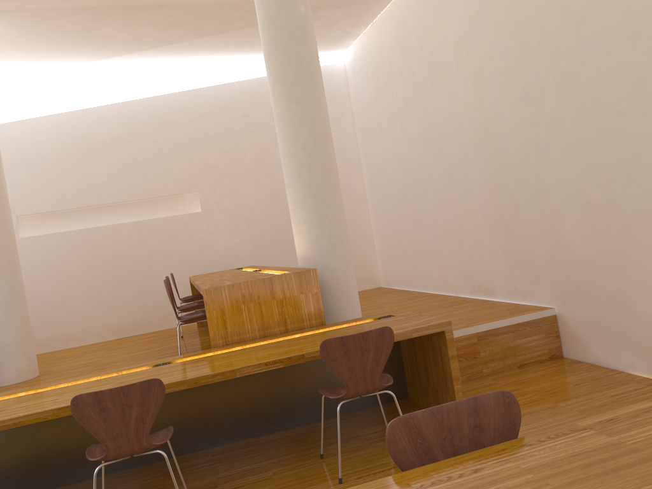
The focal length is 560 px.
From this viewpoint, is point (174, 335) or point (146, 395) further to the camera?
point (174, 335)

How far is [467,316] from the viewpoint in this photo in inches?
176

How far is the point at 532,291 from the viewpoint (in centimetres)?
448

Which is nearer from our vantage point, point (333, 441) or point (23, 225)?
point (333, 441)

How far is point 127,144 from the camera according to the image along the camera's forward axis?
274 inches

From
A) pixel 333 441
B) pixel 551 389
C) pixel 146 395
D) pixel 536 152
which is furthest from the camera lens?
pixel 536 152

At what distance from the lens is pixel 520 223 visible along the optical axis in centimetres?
449

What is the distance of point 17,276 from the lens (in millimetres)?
5009

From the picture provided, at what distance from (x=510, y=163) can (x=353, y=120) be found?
360cm

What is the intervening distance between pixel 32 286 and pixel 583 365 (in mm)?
5908

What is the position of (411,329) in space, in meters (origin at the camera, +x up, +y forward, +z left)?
(-0.47, 3.11, -0.47)

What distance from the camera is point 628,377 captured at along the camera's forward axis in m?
3.55

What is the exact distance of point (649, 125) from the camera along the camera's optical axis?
10.4 ft

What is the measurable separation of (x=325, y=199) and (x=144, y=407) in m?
2.22

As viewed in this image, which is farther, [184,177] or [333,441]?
[184,177]

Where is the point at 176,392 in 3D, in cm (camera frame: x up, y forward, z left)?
(-91, 347, 92)

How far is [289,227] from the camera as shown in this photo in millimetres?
7465

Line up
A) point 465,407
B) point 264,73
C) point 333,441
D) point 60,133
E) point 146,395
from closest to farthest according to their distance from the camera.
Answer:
point 465,407 < point 146,395 < point 333,441 < point 60,133 < point 264,73

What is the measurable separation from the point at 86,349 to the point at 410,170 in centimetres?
413

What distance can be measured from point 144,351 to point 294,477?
308cm

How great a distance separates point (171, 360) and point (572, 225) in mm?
2816

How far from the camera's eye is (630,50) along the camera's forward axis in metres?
3.22

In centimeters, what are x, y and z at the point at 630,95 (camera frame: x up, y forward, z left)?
(86, 327, -177)
